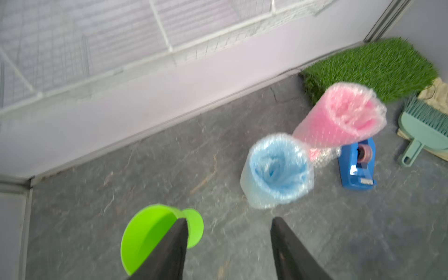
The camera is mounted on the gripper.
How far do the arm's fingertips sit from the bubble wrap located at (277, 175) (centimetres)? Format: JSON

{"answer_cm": 18.7}

